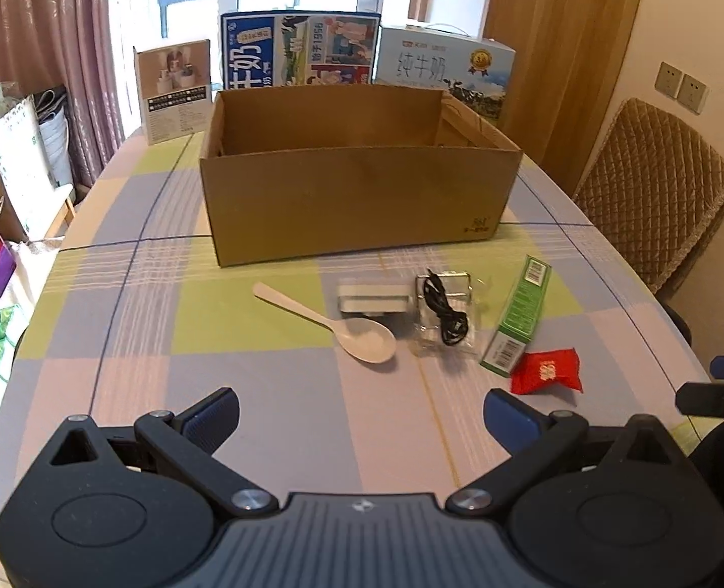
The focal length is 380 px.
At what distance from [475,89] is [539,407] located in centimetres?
62.7

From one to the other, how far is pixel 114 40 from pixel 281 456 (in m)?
1.67

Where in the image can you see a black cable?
(445, 312)

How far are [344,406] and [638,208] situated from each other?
0.95m

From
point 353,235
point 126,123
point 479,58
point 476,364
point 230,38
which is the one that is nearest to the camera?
point 476,364

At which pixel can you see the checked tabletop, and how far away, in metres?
(248, 393), 0.286 metres

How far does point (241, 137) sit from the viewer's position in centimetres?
48.0

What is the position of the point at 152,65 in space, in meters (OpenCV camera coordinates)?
(-0.350, -0.385, 0.473)

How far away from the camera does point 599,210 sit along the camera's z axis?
0.91 meters

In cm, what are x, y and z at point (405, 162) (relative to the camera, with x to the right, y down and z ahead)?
(4.2, -12.6, 34.6)

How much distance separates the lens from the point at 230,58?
1.775 ft

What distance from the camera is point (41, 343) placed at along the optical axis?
0.28 m

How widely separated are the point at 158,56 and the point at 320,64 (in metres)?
0.29

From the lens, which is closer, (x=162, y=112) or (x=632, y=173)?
(x=162, y=112)

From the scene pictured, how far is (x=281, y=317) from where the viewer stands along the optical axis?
34.5cm

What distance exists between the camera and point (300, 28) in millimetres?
530

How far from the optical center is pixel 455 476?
0.25 metres

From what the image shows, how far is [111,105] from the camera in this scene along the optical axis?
3.905ft

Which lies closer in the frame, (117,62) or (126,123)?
(117,62)

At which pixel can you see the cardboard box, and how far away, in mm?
[354,201], 368 mm
